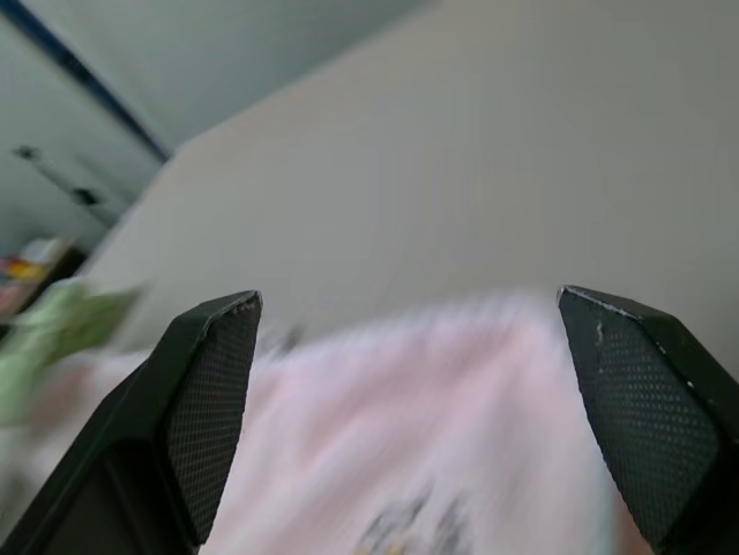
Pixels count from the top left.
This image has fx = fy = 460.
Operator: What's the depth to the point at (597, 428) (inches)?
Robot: 3.4 inches.
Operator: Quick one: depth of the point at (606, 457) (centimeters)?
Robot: 8.4 centimeters.
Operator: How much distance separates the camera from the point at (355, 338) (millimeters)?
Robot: 271 millimeters.
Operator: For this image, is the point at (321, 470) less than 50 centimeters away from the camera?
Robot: Yes.
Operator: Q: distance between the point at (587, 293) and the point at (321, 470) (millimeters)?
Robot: 166 millimeters.
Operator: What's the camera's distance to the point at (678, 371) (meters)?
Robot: 0.064 meters.
